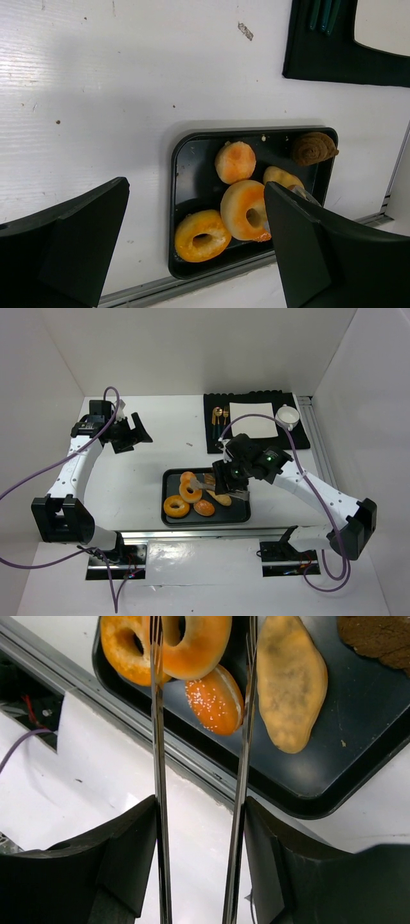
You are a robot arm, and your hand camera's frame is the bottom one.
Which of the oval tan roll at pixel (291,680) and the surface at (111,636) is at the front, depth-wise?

oval tan roll at pixel (291,680)

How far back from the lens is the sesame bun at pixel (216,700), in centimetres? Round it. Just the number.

25

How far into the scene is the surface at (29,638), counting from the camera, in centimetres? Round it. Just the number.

36

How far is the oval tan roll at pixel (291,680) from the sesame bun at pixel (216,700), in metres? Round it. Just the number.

0.07

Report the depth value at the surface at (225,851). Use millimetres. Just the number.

379

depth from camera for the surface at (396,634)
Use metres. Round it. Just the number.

0.18

